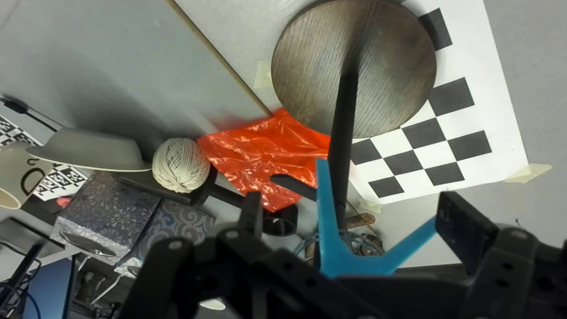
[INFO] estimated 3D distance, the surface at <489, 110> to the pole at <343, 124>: 180 mm.
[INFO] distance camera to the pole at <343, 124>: 282 mm.
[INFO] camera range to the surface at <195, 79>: 396 mm.
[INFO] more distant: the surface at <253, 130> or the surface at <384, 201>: The surface at <384, 201>.
